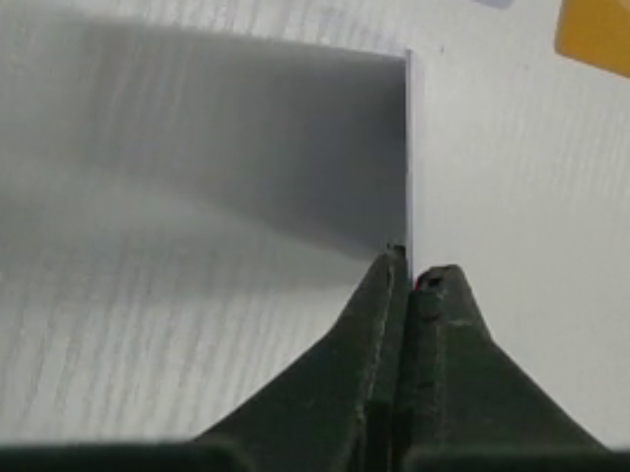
(1) If I'm looking through this camera, how far away is the spot at pixel x=112, y=128? [metres] Leave out the unit.
Solution: 0.178
(2) Depth to the spot at pixel x=10, y=223, please. [metres] Leave out the unit.
Solution: 0.172
(3) Checking: how far is the spot at pixel x=338, y=128 from my camera right now? [metres] Leave out the unit.
Solution: 0.205
(4) What depth does the camera see the spot at pixel x=329, y=60 at? [metres] Leave out the unit.
Solution: 0.201
(5) Let me know the depth of the spot at pixel x=494, y=215. [metres] Leave out the unit.
Solution: 0.238
(6) Find the distance between the spot at pixel x=305, y=97 and the camera. [metres] Leave out the unit.
Solution: 0.199
(7) Depth to the spot at pixel x=484, y=392, please. [metres] Leave out the unit.
Solution: 0.090
